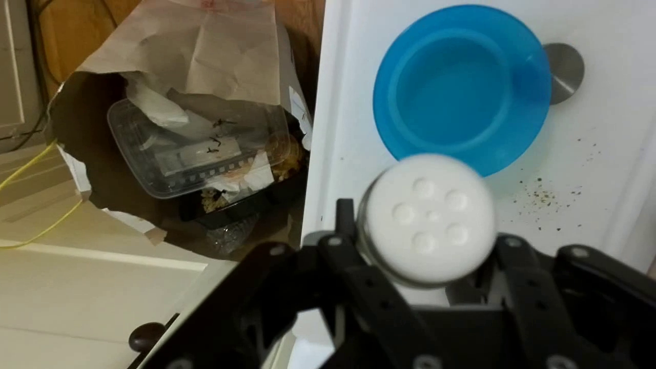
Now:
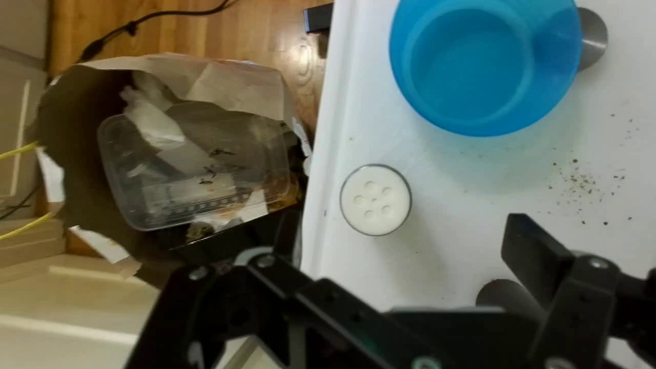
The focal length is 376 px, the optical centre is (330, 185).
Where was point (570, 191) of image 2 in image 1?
[532, 204]
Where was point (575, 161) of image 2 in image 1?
[539, 179]
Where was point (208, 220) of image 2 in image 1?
[219, 184]
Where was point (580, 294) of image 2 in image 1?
on the gripper
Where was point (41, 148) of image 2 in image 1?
[61, 146]
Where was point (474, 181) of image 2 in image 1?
hidden
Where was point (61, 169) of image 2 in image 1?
[83, 163]
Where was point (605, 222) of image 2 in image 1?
[558, 228]
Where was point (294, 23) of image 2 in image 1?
out of view
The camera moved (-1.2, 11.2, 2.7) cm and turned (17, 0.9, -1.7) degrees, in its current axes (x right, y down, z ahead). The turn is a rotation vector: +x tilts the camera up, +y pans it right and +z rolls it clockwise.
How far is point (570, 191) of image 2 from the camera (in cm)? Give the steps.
Match in image 1: (532, 204)
Lens distortion: small
Without the rotation = (532, 204) rotated by (-17, -0.9, 1.7) degrees = (535, 327)
Parallax in y = 327 − 191 = 136 px
Pixels from centre = 327 − 185 = 142 px
Depth = (focal length × move down − pixels from centre × move ahead) / parallax = (376 × 11.2 − 142 × 2.7) / 136 = (4211.2 − 383.4) / 136 = 3827.8 / 136 = 28.1 cm
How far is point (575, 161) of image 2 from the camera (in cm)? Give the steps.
Match in image 1: (539, 179)
Lens distortion: small
Without the rotation = (539, 179) rotated by (-17, -0.9, 1.7) degrees = (538, 299)
Parallax in y = 299 − 161 = 138 px
Pixels from centre = 299 − 185 = 114 px
Depth = (focal length × move down − pixels from centre × move ahead) / parallax = (376 × 11.2 − 114 × 2.7) / 138 = (4211.2 − 307.8) / 138 = 3903.4 / 138 = 28.3 cm
